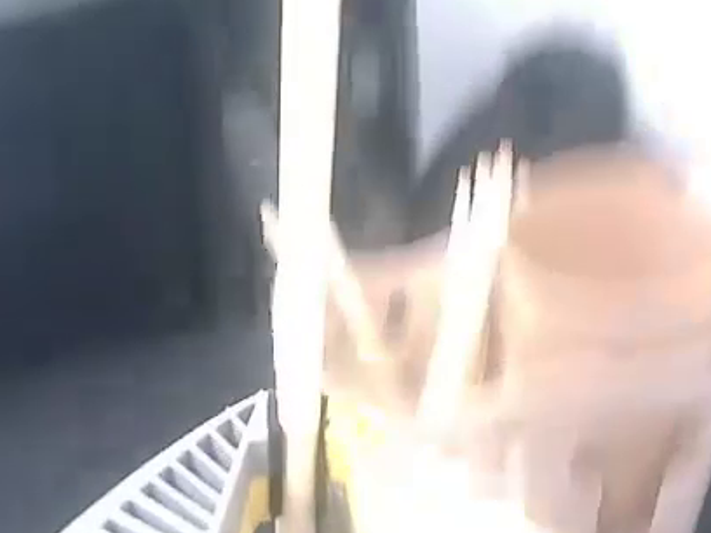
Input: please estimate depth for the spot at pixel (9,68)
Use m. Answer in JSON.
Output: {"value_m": 0.489}
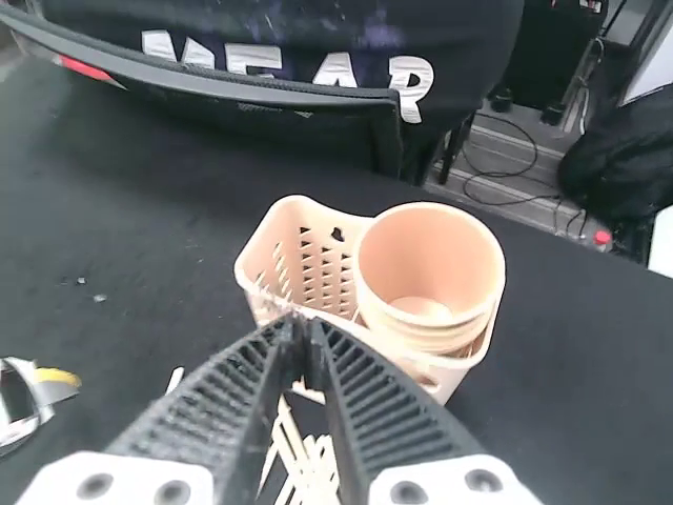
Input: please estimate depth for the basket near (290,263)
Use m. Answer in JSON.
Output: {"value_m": 0.347}
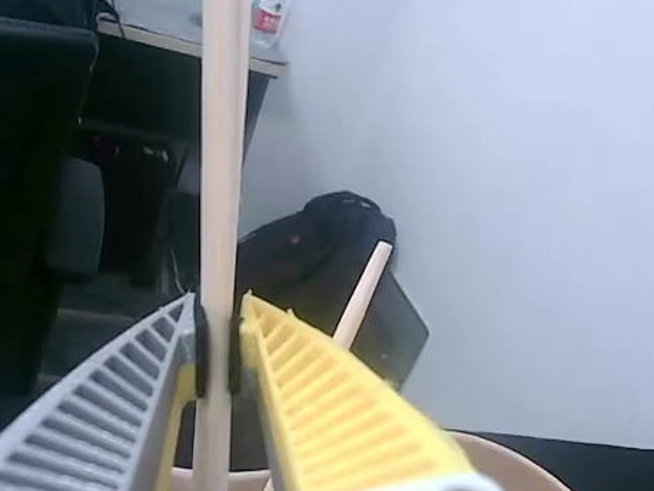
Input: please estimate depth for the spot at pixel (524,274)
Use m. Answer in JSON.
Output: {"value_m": 0.917}
